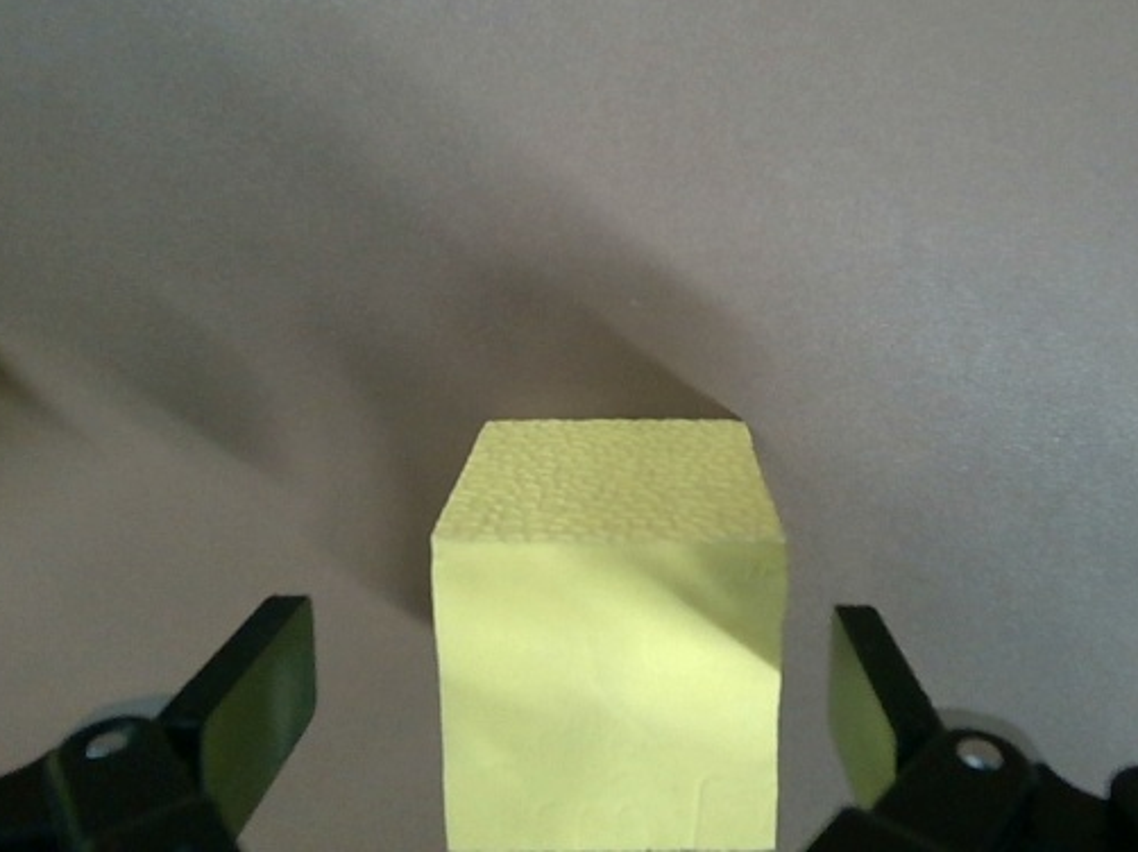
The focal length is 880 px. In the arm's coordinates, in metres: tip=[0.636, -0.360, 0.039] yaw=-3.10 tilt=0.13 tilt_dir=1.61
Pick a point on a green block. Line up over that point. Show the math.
Green block: pixel (613, 556)
Spot straight below the gripper: (573, 649)
Gap right in the image ≈ 0.008 m
Gap up in the image ≈ 0.028 m
Image right, in the arm's axes = (cos(yaw), sin(yaw)) = (cos(-3.10), sin(-3.10)) = (-0.999, -0.042)
Image up, in the arm's axes = (-sin(yaw), cos(yaw)) = (0.042, -0.999)
Move = gap right × image right + gap up × image up = 0.008 × (-0.999, -0.042) + 0.028 × (0.042, -0.999) = (-0.007, -0.028) m
New position = tip + move = (0.636, -0.360) + (-0.007, -0.028) = (0.629, -0.388) m
Length of the move = √((-0.007)² + (-0.028)²) = 0.029 m
Lined up to begin with (within 0.02 m)? 0.029 ≥ 0.02, so no
